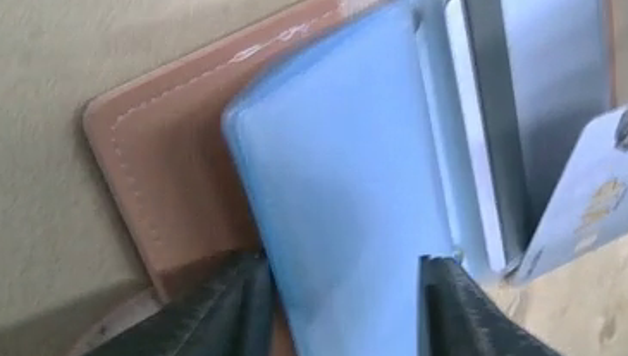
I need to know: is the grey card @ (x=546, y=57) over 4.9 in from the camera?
yes
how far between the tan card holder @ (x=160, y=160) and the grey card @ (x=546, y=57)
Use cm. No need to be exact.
approximately 11 cm
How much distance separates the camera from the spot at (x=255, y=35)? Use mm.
approximately 153 mm
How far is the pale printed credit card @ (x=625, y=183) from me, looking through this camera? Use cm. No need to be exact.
approximately 21 cm
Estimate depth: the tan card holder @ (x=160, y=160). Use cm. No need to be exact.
approximately 15 cm
